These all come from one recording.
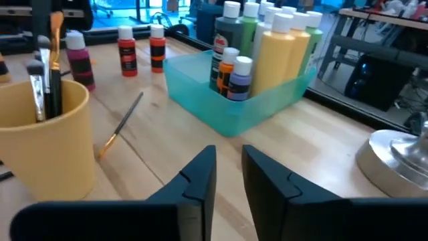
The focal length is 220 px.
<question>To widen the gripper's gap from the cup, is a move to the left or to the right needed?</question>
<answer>Right.</answer>
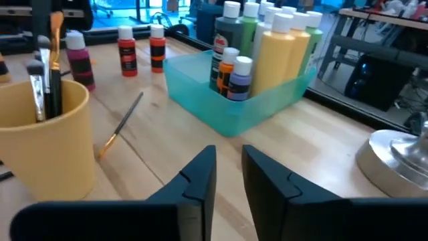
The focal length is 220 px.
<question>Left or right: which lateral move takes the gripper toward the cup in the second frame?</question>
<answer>Left.</answer>
